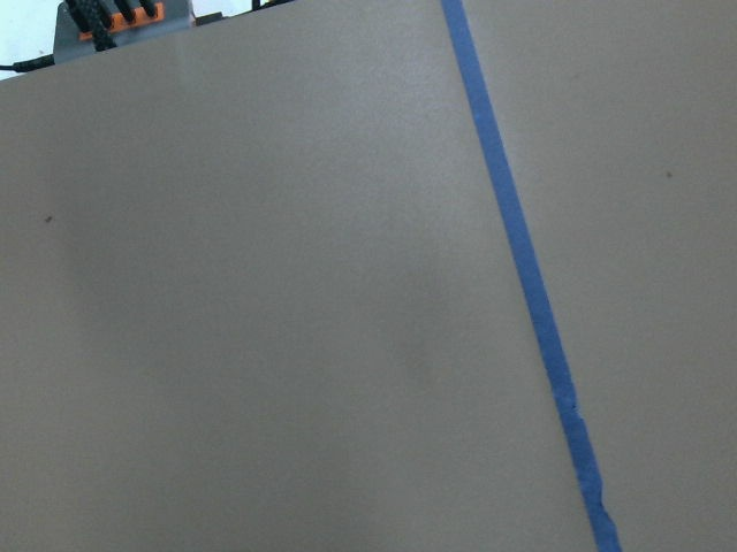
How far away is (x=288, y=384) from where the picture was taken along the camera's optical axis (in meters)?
0.239

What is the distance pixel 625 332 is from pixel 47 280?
26.7 centimetres

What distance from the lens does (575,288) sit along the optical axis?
241mm

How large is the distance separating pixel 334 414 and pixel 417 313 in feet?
0.191

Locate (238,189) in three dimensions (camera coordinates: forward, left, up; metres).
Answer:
(0.255, 0.063, 0.041)

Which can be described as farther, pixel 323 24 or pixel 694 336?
pixel 323 24

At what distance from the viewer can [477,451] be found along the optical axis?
231mm

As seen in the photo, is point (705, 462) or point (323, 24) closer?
point (705, 462)

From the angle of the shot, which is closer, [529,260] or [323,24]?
[529,260]

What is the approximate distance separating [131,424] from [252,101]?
0.531 ft

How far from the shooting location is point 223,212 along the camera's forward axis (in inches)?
9.97

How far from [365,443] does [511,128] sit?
16.1cm

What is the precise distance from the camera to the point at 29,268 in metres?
0.252

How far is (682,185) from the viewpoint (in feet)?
0.808

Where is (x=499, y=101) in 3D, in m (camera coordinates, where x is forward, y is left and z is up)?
(0.256, -0.062, 0.083)

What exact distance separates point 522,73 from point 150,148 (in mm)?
185

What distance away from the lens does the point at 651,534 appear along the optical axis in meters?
0.223

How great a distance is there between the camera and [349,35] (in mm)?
265

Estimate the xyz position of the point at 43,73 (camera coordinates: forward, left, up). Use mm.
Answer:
(269, 166, 102)

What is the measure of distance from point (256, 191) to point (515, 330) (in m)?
0.137

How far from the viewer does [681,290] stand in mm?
239
